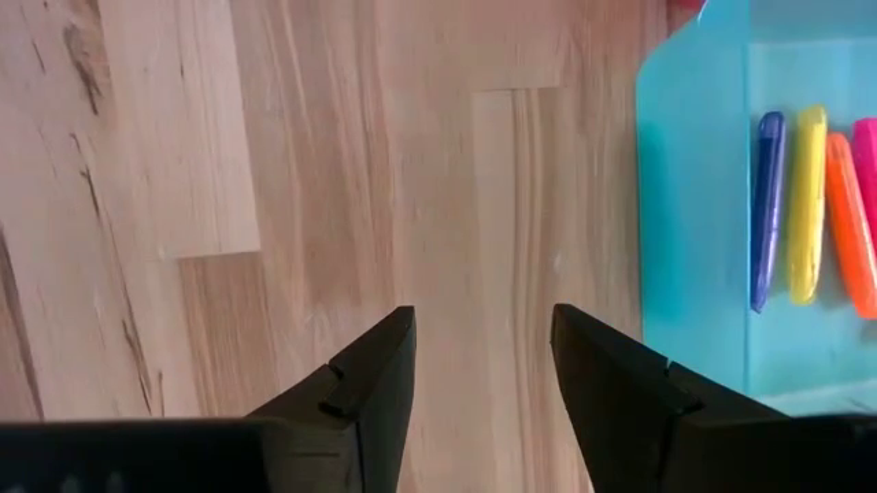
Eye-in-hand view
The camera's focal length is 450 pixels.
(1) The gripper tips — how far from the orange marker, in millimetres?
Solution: about 196 millimetres
